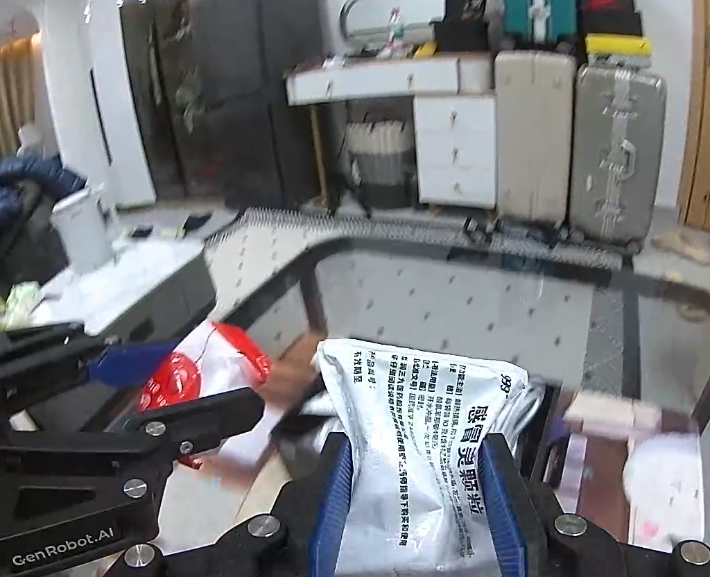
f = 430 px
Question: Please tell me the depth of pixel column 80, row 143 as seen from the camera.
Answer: Approximately 2.72 meters.

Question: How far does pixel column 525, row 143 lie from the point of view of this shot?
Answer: Approximately 1.49 meters.

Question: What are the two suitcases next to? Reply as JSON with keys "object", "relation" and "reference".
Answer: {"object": "two suitcases", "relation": "next to", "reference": "white chest of drawers"}

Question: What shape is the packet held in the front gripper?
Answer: Roughly rectangular

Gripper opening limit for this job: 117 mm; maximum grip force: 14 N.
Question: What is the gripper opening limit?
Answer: 117 mm

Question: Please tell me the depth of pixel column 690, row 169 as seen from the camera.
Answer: Approximately 1.51 meters.

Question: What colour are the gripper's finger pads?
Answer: The gripper's finger pads are blue.

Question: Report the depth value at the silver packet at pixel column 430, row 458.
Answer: Approximately 0.11 meters.

